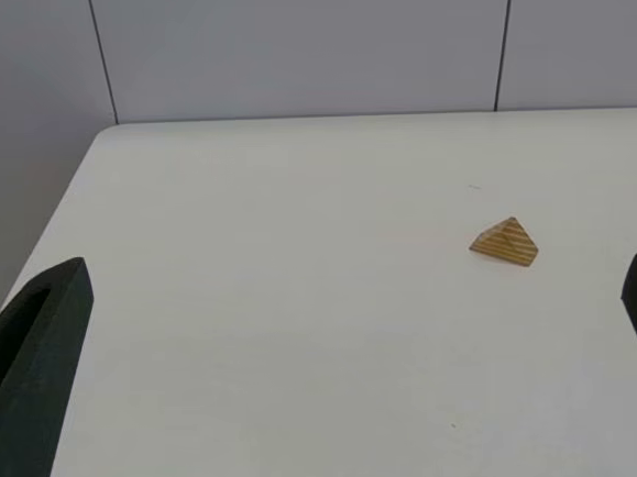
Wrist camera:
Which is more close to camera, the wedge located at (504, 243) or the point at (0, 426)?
Going with the point at (0, 426).
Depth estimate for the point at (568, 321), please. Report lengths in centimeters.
Close to 48 cm.
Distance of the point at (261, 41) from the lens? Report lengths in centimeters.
Looks like 70 cm.
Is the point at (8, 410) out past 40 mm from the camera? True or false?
true
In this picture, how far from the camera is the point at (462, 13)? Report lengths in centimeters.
69 cm.
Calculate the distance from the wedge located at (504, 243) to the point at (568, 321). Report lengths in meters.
Somewhere around 0.09 m.
